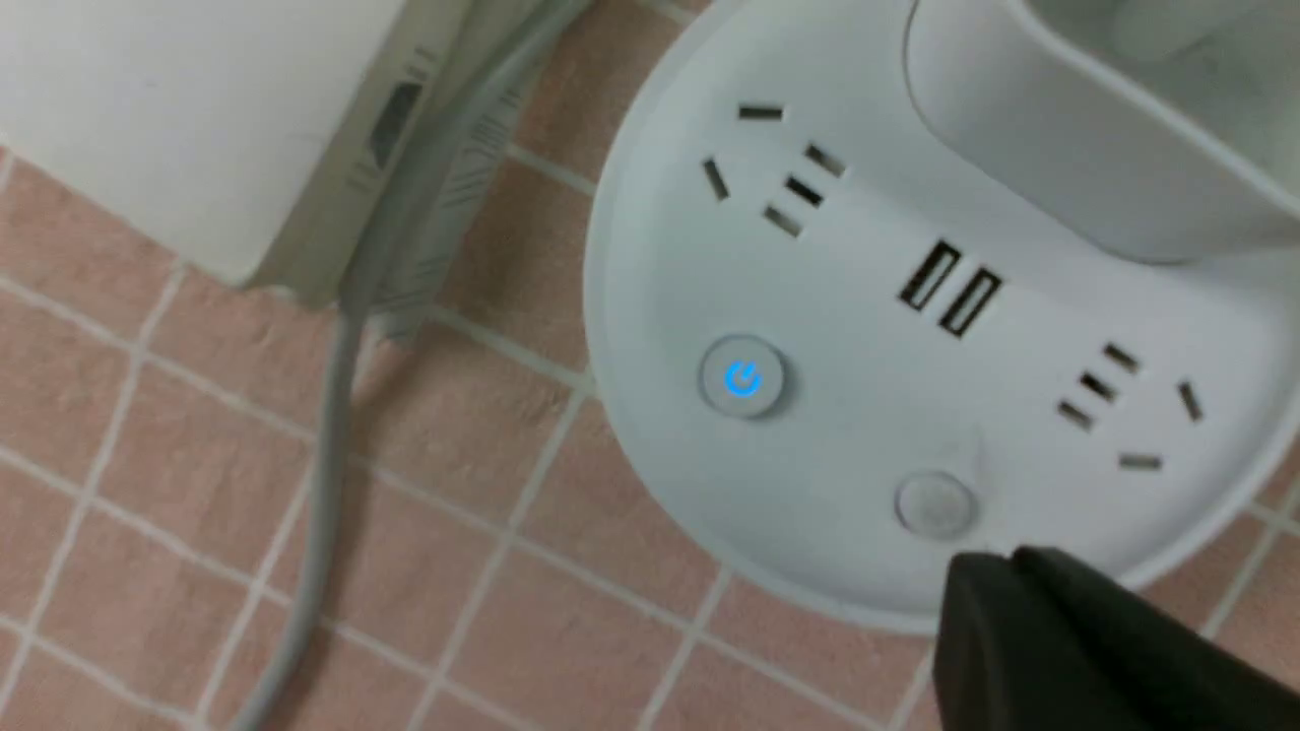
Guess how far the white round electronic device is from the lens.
0.167 metres
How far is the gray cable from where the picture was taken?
0.188 metres
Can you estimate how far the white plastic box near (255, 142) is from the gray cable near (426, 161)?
0.033 metres
